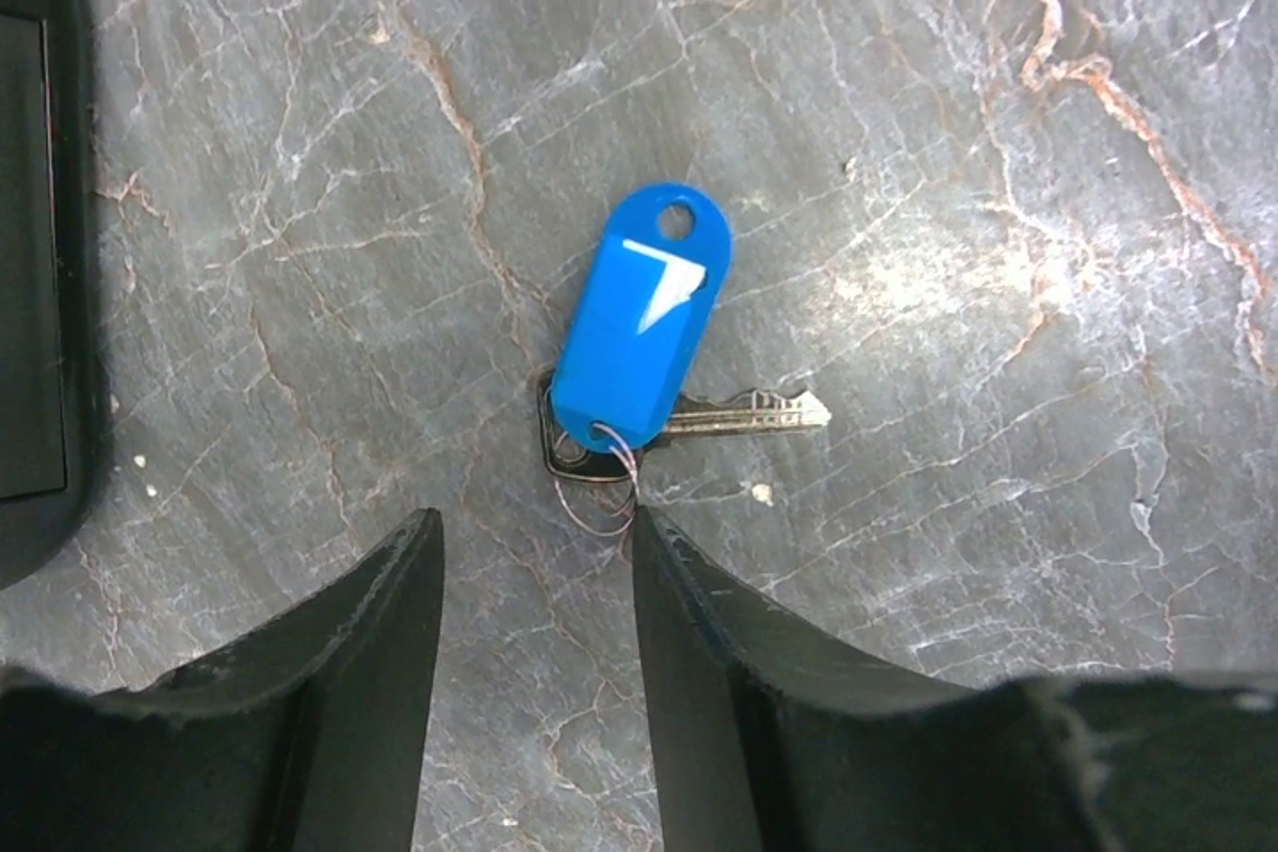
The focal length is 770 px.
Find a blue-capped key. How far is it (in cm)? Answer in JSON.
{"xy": [657, 276], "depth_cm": 12.5}
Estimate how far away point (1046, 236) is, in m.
0.121
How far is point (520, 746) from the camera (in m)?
0.178
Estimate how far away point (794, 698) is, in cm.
6.1
